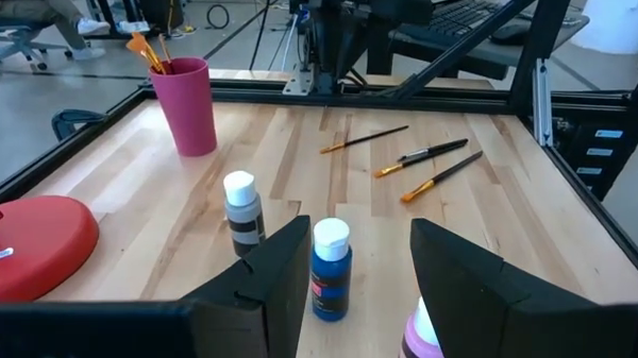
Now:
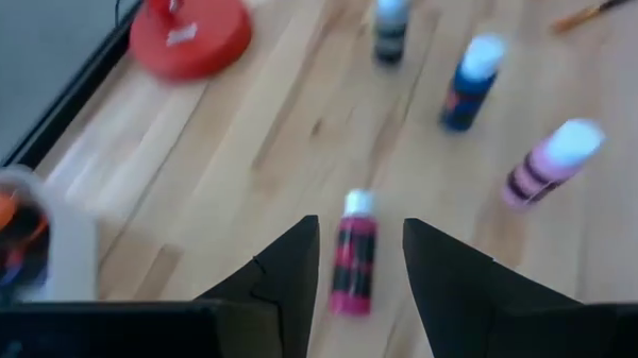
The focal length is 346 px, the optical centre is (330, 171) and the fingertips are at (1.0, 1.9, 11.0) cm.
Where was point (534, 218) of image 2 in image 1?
out of view
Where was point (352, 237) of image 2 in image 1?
out of view
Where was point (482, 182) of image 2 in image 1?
out of view
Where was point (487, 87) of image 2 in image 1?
[347, 267]
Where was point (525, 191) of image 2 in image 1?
out of view
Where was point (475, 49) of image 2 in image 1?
[321, 233]
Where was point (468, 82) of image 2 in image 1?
[324, 264]
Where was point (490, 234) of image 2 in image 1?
out of view
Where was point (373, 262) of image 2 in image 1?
out of view
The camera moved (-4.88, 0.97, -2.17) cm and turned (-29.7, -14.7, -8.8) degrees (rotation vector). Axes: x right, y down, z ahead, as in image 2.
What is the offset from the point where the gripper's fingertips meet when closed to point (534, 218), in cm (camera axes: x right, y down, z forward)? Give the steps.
Same point in image 1: out of view, so can't triangulate
Estimated depth ≈ 30.3 cm
Right of the camera ≈ 18.1 cm
Down from the camera ≈ 4.2 cm
Offset = (right, down, depth) - fingertips = (18.1, 4.2, 30.3) - (1.0, 1.9, 11.0) = (17.1, 2.3, 19.3) cm
Between the fingers? no
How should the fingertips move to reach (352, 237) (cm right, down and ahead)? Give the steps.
Same point in image 1: out of view, so can't triangulate
Estimated depth ≈ 27.7 cm
Right of the camera = (x - centre x) × depth / focal length = (352 - 330) × 27.7 / 346 = 1.8 cm
Down from the camera = (y - centre y) × depth / focal length = (237 - 171) × 27.7 / 346 = 5.3 cm
Offset = (right, down, depth) - fingertips = (1.8, 5.3, 27.7) - (1.0, 1.9, 11.0) = (0.8, 3.4, 16.7) cm
Between the fingers? no
